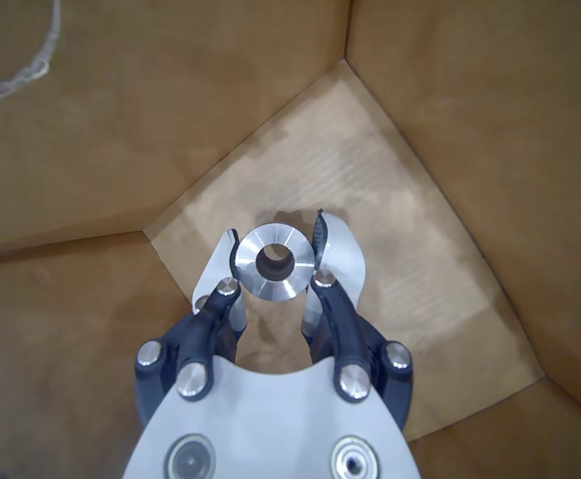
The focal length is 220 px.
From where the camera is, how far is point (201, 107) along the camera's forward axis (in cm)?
10.8

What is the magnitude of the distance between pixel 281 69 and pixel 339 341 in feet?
0.448

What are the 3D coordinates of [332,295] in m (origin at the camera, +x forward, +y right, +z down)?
(0.083, 0.019, 0.027)

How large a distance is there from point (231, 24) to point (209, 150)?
3.22 inches

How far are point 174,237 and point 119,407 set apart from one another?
12.1 centimetres

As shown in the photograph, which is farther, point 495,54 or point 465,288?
point 465,288

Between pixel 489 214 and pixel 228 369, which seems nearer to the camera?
pixel 228 369

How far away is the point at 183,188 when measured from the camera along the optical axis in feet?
0.573

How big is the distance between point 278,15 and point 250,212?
0.119m

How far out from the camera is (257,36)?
0.294 ft

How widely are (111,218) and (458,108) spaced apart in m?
0.207

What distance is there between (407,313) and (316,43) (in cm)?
18.8

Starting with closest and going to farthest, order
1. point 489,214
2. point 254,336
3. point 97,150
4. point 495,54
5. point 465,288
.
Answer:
1. point 495,54
2. point 97,150
3. point 489,214
4. point 465,288
5. point 254,336

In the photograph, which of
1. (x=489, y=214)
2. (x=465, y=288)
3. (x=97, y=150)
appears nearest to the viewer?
(x=97, y=150)

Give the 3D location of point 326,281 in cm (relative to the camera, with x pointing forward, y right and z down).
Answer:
(8.8, 1.8, 2.2)

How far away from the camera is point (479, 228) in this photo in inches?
4.98

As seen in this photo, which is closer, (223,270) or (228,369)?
(228,369)

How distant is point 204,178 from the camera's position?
0.582 ft

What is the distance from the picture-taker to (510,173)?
0.082m

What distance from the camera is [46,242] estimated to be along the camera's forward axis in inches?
4.69

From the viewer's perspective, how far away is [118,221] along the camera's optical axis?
153mm

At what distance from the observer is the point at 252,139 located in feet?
0.547

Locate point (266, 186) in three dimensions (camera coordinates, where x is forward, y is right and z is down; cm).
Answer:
(16.9, -1.3, -3.2)
